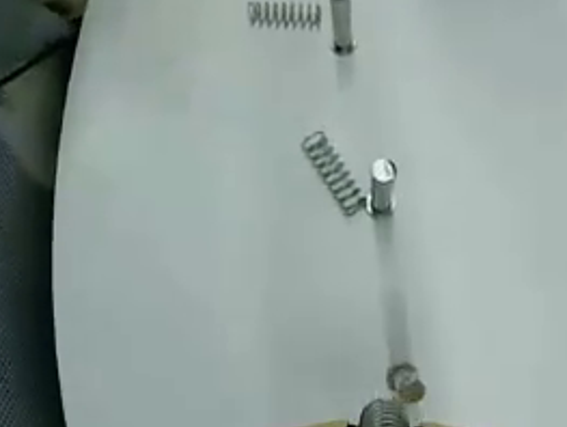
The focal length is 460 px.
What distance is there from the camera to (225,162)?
286 mm

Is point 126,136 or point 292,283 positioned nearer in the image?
point 292,283

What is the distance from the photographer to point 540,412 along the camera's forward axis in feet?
0.699

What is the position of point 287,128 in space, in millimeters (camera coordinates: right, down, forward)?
(2, -54, 285)

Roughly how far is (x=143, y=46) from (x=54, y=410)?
0.897 ft

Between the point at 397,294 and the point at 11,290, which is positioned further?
the point at 11,290

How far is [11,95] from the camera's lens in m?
0.307

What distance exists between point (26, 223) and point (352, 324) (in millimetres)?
251

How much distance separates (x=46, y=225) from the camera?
1.067ft

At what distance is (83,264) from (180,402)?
111 mm

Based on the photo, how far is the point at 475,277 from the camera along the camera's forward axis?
9.49 inches

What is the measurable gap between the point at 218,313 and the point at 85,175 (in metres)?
0.141

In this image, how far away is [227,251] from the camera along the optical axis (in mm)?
271

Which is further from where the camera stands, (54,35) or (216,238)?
(54,35)

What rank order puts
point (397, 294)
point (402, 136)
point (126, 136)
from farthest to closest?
point (126, 136)
point (402, 136)
point (397, 294)

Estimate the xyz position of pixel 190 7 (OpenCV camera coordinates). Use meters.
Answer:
(-0.078, -0.160, 0.329)

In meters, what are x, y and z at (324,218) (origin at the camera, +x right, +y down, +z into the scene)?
(0.024, 0.003, 0.266)

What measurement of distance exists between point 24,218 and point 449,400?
1.043 ft

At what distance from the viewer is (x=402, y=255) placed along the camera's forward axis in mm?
252

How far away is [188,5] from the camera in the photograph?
0.330 metres

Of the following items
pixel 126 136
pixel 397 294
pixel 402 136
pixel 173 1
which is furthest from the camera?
pixel 173 1

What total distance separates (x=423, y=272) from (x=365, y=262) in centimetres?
3.4

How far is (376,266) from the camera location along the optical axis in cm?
25.3
